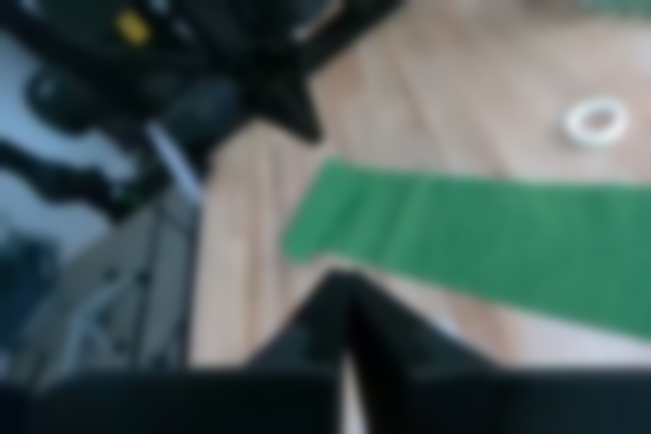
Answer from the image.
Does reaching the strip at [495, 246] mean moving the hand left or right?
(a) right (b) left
a
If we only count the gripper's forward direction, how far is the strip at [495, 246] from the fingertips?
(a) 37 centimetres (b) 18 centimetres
b
